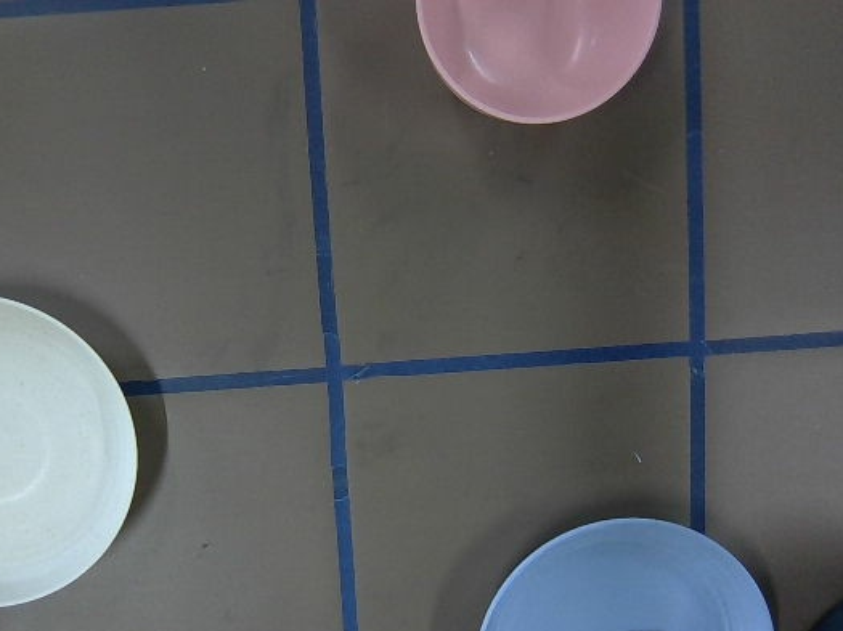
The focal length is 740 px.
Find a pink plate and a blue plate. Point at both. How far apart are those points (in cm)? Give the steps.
Pink plate: pixel (524, 60), depth ≈ 45.9 cm
Blue plate: pixel (610, 578), depth ≈ 50.3 cm
Offset across the image ≈ 34.0 cm
Depth offset = 50.3 - 45.9 = 4.4 cm
Straight-line distance = √(offset across the image² + depth offset²) = √(34.0² + 4.4²) = 34.3 cm
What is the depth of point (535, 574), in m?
0.498
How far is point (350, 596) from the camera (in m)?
0.507
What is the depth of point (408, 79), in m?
0.466
